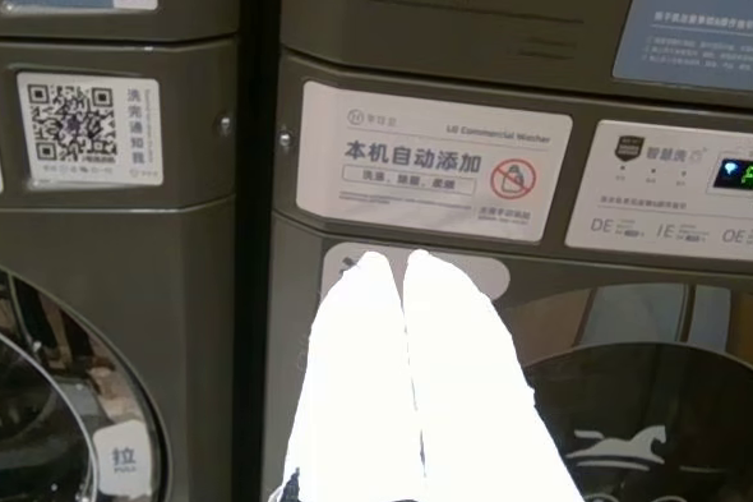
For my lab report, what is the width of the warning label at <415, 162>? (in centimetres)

10.0

